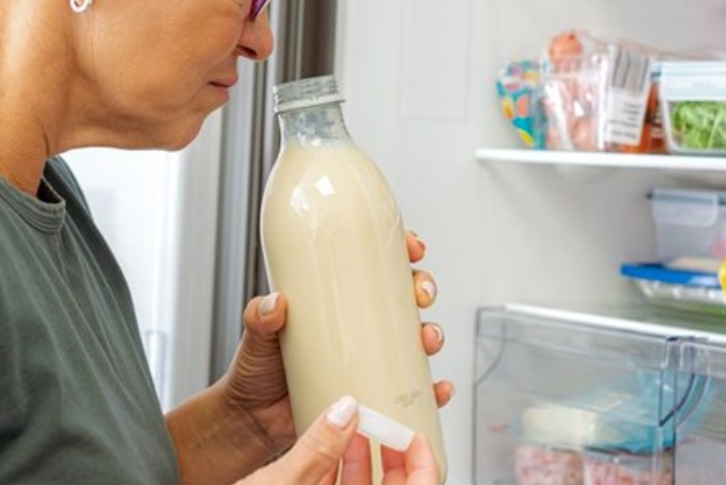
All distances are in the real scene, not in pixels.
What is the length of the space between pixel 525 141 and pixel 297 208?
808 mm

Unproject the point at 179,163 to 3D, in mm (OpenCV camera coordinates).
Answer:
(-193, -84, 1602)

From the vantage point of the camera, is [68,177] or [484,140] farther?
[484,140]

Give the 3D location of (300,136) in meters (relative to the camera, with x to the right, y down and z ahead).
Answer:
(-0.04, -0.07, 1.04)

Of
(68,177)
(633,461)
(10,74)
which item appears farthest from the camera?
(633,461)

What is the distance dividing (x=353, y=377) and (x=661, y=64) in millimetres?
715

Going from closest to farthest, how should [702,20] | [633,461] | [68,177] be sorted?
[68,177]
[633,461]
[702,20]

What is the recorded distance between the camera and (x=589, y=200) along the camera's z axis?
1.86 meters

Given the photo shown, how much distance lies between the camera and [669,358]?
1.51m

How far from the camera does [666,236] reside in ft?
5.99

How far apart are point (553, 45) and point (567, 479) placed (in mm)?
474

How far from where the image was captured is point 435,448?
1.05 meters

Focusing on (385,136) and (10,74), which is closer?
(10,74)

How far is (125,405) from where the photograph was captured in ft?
3.04

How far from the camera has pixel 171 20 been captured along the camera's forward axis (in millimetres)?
905

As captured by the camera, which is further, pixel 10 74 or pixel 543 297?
pixel 543 297

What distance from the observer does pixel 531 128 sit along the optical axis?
68.3 inches

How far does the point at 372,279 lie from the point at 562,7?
89 centimetres

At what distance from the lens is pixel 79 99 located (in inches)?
36.5

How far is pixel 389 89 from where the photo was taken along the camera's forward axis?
170cm

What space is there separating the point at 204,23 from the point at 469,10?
87 cm

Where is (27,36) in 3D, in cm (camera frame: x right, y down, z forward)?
(-20, -12, 89)

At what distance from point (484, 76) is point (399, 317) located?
0.79 m
